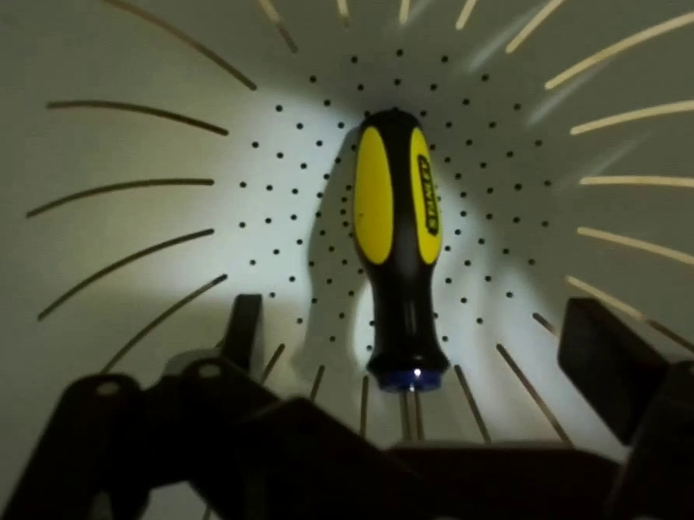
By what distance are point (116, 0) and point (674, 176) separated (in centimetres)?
17.8

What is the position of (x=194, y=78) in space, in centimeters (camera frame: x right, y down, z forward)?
(-4.9, -5.9, 18.2)

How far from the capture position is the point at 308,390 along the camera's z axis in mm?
240

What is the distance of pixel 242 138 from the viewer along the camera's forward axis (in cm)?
20.6

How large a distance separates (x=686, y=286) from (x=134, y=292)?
18.7 cm

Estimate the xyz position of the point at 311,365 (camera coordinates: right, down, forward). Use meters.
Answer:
(-0.015, 0.044, 0.239)

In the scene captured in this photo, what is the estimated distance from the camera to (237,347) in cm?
12.6

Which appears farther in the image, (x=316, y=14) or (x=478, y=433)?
(x=478, y=433)

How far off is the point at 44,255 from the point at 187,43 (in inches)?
2.98

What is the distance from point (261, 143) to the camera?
210 millimetres

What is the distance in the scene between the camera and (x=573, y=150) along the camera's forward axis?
0.213 meters

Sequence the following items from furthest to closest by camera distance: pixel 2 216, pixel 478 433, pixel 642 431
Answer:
pixel 478 433 > pixel 2 216 > pixel 642 431

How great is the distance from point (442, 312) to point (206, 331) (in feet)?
0.317

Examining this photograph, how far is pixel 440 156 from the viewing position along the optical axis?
22.3 cm

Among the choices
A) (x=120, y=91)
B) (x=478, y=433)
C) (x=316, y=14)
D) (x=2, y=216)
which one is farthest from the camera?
(x=478, y=433)

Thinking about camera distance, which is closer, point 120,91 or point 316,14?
point 120,91

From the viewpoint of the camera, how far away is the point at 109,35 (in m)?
0.141

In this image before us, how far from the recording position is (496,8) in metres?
0.191

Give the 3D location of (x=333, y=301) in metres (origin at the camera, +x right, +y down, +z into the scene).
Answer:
(-0.006, 0.017, 0.237)

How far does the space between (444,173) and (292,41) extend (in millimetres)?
77

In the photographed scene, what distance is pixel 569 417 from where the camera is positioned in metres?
0.221

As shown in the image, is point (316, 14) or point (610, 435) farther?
point (610, 435)

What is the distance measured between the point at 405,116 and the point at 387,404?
0.390 ft
